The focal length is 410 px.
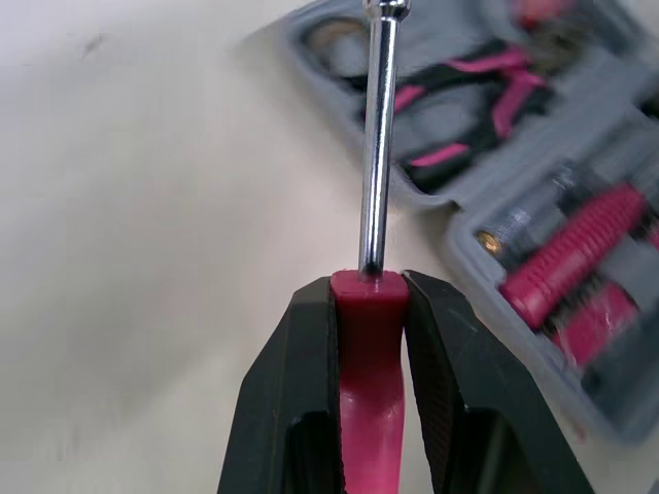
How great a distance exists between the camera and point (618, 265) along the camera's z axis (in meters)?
0.185

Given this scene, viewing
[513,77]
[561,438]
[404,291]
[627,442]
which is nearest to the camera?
[561,438]

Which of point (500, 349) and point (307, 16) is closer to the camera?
point (500, 349)

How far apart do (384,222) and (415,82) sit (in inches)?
5.57

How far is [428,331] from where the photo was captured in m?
0.075

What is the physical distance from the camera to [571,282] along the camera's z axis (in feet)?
0.585

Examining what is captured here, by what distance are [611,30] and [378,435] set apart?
0.266 m

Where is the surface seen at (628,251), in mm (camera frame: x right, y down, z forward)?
(136, 1, 186)

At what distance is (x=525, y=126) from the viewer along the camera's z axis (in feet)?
0.673

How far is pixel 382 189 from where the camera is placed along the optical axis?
0.296 feet

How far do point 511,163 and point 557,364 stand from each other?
3.78 inches

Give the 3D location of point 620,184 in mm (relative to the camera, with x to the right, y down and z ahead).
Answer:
(142, -32, 200)

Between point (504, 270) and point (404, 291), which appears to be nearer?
point (404, 291)

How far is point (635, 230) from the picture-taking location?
0.622 ft

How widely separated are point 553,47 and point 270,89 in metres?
0.159

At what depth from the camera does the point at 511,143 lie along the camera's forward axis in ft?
0.659

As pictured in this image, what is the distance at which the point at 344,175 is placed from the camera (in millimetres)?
199

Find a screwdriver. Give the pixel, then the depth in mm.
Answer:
[378,144], 87 mm
